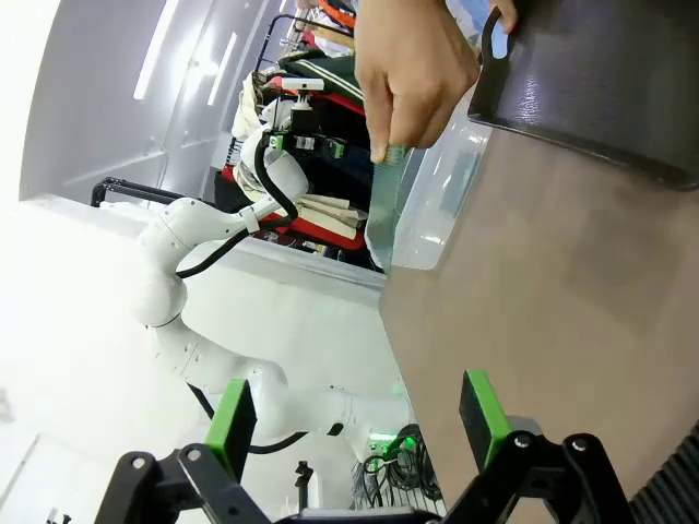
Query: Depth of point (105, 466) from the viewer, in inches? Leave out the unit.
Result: 92.4
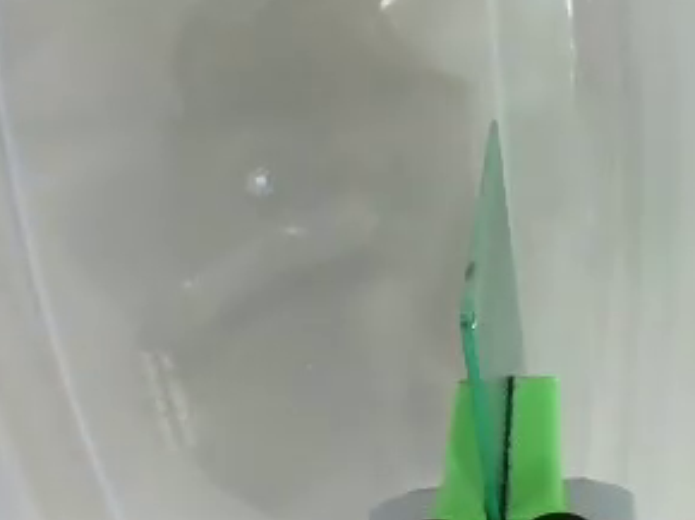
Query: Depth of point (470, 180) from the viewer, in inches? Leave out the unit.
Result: 8.0
